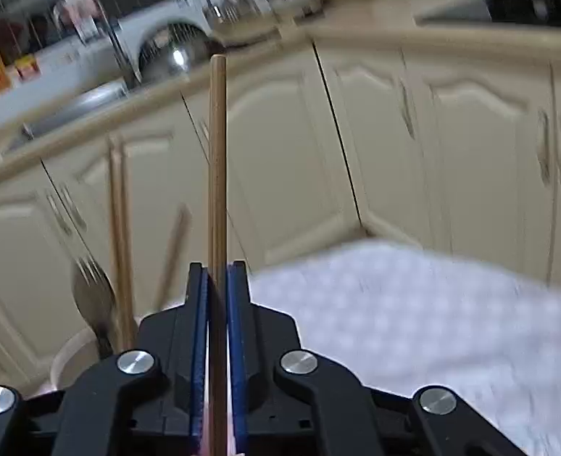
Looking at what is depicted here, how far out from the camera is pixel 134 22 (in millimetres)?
1583

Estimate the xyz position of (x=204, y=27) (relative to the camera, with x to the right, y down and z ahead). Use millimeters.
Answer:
(-294, -805, 1657)

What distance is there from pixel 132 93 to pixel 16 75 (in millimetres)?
662

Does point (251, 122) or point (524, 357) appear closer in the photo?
point (524, 357)

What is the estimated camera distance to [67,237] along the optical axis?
117.8 cm

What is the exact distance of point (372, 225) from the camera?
155.3 cm

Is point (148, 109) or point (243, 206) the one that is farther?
point (243, 206)

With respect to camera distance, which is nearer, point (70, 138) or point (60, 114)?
point (70, 138)

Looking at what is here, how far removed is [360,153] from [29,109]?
1.246 metres

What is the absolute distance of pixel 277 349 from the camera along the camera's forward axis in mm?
92

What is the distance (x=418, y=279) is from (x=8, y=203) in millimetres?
1099

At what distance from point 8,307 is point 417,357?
126.8cm

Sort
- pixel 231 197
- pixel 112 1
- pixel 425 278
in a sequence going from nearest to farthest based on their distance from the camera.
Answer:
pixel 425 278 → pixel 231 197 → pixel 112 1

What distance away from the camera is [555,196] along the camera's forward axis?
28.90 inches

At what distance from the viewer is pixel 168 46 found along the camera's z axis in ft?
4.421

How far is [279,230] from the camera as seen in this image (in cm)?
148.1

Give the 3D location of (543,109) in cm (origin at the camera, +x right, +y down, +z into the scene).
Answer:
(46.8, -18.4, 66.7)

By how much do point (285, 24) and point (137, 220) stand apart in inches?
33.56

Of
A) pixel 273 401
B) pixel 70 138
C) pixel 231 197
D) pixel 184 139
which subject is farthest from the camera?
pixel 231 197

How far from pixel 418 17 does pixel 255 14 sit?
944 millimetres

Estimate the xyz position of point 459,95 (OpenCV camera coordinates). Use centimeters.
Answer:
(38.1, -26.1, 85.3)

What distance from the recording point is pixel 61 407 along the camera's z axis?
0.067m

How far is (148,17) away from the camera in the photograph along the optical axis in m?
1.600
